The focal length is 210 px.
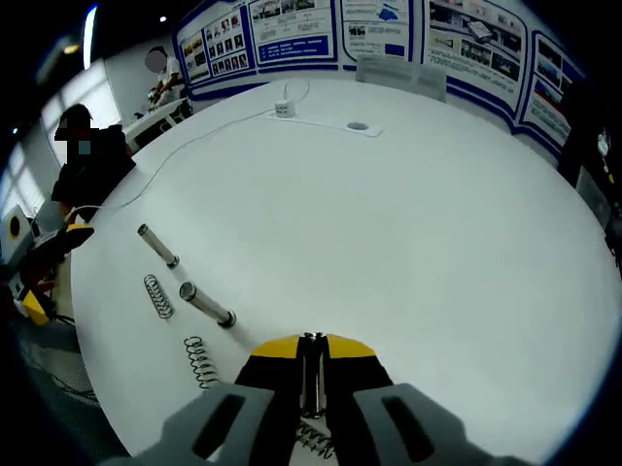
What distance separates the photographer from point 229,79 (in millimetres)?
2291

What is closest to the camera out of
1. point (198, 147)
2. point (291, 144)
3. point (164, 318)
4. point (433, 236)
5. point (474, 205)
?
point (164, 318)

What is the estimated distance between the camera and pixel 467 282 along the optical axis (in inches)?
5.78

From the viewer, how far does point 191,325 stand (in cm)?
14.1

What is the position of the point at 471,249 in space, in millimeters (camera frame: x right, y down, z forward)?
(164, 9, 167)

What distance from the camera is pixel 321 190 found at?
0.752 feet

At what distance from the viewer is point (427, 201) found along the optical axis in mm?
210

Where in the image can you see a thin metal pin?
(311, 377)

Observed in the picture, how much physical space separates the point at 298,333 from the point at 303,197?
0.144 metres

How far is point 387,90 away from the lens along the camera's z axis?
0.602m

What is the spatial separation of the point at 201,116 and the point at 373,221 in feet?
2.392

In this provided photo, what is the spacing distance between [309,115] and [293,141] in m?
0.144

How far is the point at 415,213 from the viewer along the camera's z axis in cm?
20.0

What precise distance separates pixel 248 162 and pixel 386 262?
24.1 cm

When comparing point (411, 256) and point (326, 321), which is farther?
point (411, 256)

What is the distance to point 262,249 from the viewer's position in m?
0.184

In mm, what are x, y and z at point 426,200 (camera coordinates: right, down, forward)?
(130, -47, 211)

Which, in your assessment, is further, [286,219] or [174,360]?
[286,219]
